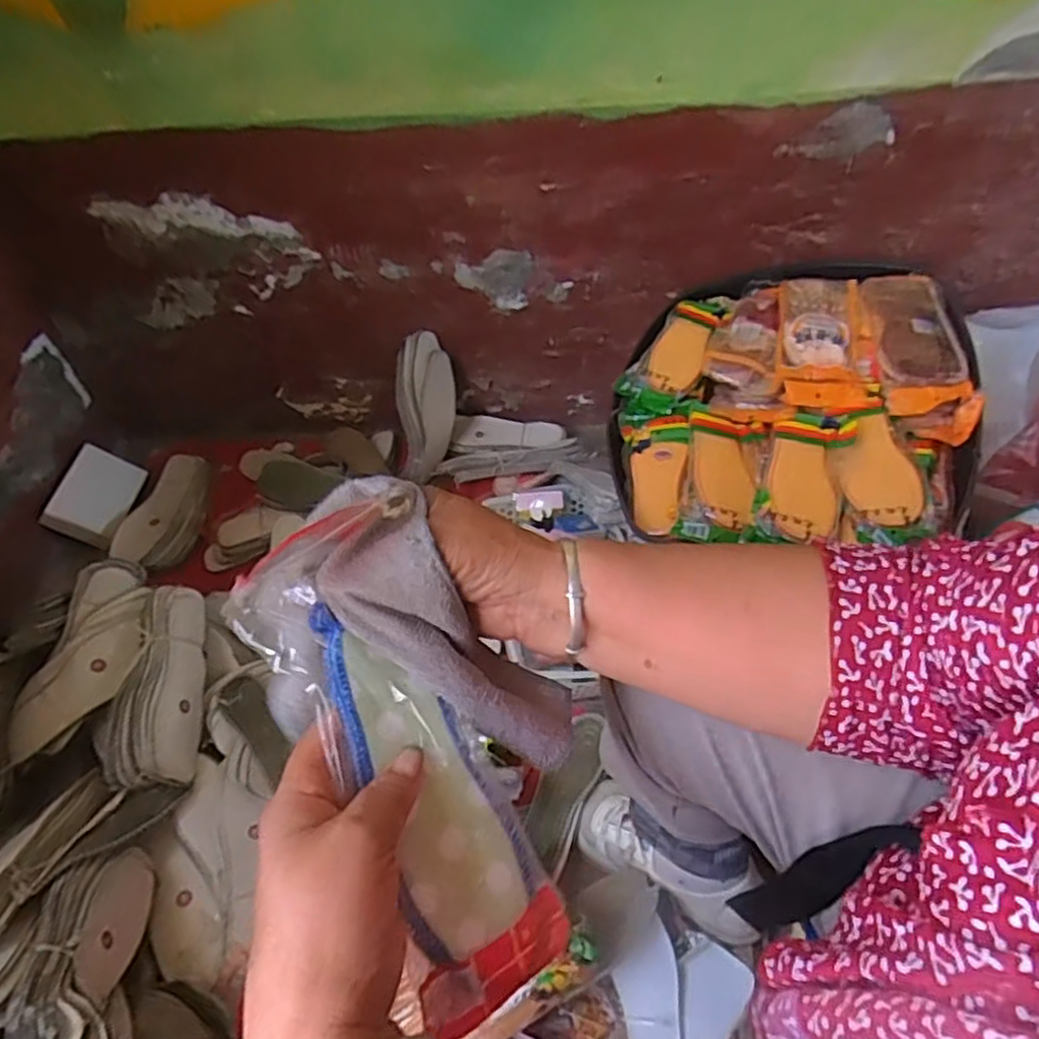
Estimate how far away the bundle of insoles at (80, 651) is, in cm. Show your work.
Edge pixels: (124, 563), (19, 766)
Physical size: about 27.4 cm
Apparent size = sqrt((124 - 19)^2 + (766 - 563)^2) = 229 px
Focal length: about 680 px
Distance = focal length * physical size / apparent size = 680 * 27.4 / 229 = 81.4 cm
